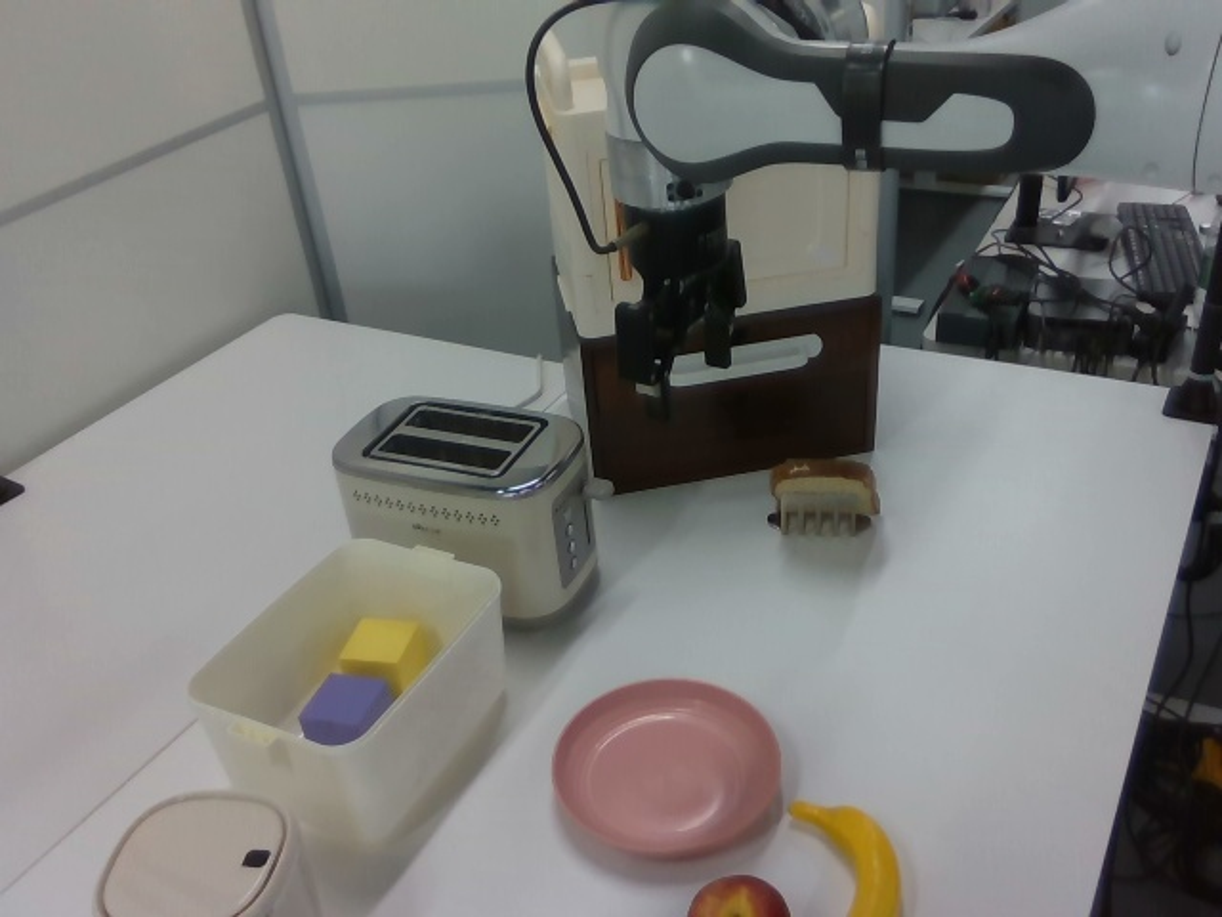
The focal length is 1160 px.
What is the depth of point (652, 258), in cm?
83.8
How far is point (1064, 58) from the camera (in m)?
0.58
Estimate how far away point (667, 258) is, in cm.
83.4
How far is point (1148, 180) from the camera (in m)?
0.62
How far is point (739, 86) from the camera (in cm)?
63.6
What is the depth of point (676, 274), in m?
0.84
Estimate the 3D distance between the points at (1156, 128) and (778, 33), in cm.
20.6
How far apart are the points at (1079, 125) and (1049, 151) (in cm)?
1.9
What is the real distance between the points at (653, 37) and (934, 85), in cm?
16.1
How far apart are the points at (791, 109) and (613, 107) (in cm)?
19.2
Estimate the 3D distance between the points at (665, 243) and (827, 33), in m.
0.19
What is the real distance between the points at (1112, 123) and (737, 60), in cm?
19.6
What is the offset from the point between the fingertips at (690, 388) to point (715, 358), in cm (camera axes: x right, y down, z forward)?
2.2, -2.7, 2.6
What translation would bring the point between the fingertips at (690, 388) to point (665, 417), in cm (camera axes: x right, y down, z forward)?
-2.2, 2.4, -3.8
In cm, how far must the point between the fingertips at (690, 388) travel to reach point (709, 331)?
5.3
